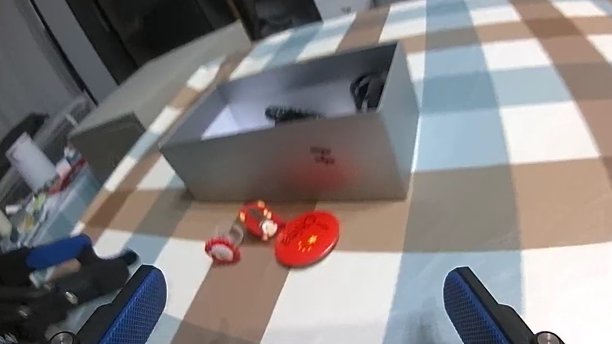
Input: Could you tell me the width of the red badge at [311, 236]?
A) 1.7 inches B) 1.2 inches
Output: A
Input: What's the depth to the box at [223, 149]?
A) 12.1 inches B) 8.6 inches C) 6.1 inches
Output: B
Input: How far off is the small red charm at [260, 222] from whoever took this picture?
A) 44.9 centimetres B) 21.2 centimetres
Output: B
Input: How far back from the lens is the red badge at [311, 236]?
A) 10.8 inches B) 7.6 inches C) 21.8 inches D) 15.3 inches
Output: B
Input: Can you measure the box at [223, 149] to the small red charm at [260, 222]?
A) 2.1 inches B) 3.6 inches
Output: A
